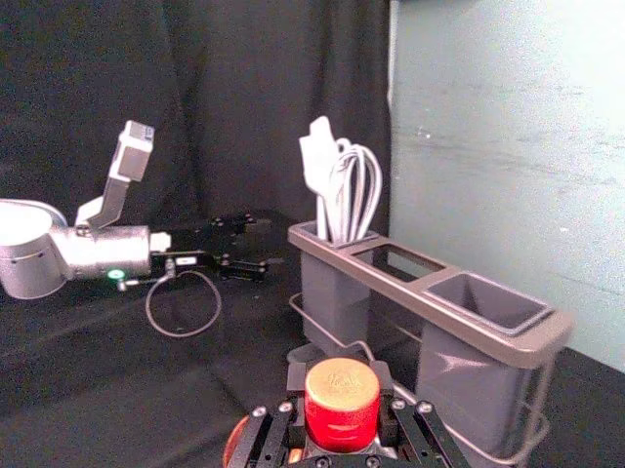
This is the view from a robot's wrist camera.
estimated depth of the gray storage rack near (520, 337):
8.1 inches.
